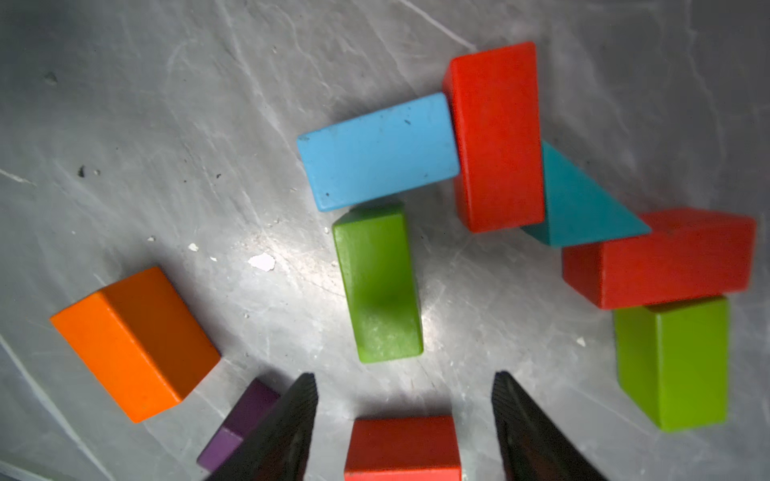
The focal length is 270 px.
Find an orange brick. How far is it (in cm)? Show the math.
Position in the image: (132, 331)
Opposite edges: (101, 289), (179, 402)
Apparent size = √((179 - 101)² + (402 - 289)²) = 137 px
Actual size ≈ 5.9 cm
Depth = focal length × actual size / apparent size = 270 × 5.9 / 137 = 11.6 cm
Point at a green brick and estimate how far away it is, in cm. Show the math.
Position in the image: (370, 231)
Opposite edges: (345, 288), (413, 278)
Apparent size = √((413 - 345)² + (288 - 278)²) = 69 px
Actual size ≈ 2.9 cm
Depth = focal length × actual size / apparent size = 270 × 2.9 / 69 = 11.3 cm
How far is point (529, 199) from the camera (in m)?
0.10
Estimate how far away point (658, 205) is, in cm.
13.3
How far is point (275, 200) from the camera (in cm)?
13.5
